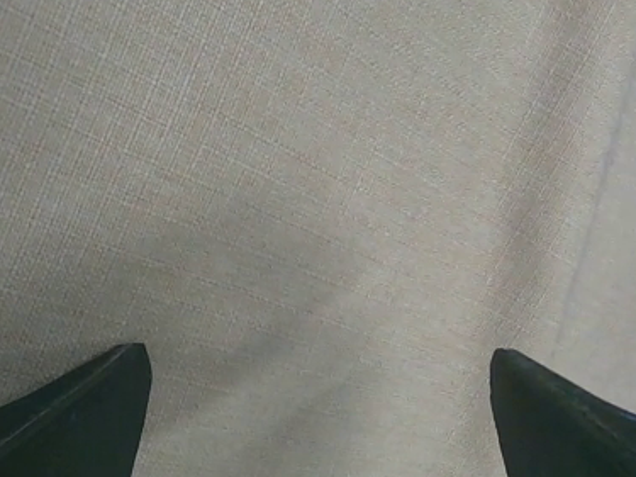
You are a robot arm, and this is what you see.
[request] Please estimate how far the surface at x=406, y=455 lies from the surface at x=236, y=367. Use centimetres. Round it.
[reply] About 7cm, straight-line.
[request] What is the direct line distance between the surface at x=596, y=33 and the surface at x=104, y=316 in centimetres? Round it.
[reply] They're about 17cm apart.
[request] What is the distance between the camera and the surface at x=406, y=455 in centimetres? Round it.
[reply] 21cm from the camera.
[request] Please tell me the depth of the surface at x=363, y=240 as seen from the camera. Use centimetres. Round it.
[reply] The camera is 18cm from the surface at x=363, y=240.
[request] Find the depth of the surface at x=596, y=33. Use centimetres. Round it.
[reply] Depth: 21cm.
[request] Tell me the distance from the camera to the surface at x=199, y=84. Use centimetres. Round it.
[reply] 14cm.
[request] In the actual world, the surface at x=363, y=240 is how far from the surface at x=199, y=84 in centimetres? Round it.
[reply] It's about 6cm.
